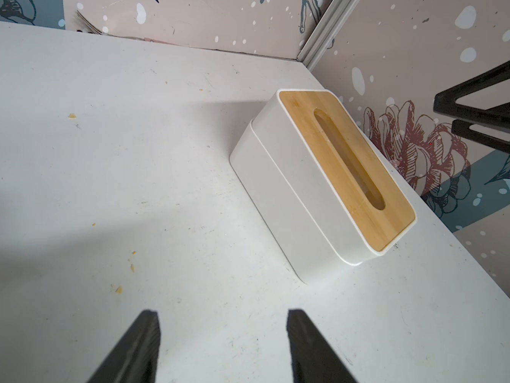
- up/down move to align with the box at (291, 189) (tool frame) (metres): 0.042 down
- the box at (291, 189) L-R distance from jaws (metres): 0.068 right
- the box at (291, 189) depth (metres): 0.262
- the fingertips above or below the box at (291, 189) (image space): below
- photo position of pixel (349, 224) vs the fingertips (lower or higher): higher
